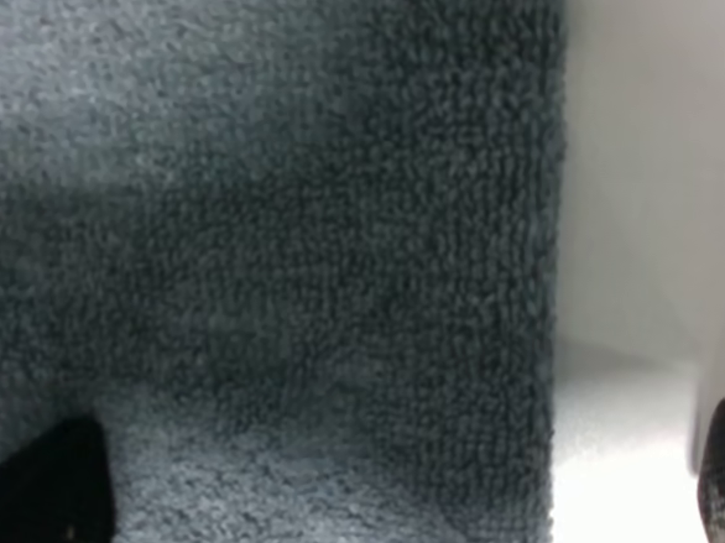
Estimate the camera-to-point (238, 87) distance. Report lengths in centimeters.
11.1 centimeters
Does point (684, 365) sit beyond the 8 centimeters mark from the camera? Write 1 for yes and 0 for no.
1
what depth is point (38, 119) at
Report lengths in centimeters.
11.3 centimeters
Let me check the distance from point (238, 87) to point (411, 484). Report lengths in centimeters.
7.0 centimeters
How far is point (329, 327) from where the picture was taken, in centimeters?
12.0 centimeters
